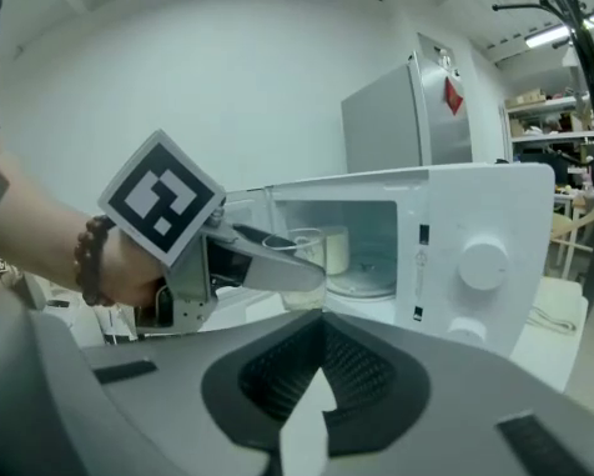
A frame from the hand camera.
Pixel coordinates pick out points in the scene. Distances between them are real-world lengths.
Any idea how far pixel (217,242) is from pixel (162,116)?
1.189 m
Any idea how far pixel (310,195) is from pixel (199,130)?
0.970 m
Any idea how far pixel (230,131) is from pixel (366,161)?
0.768 m
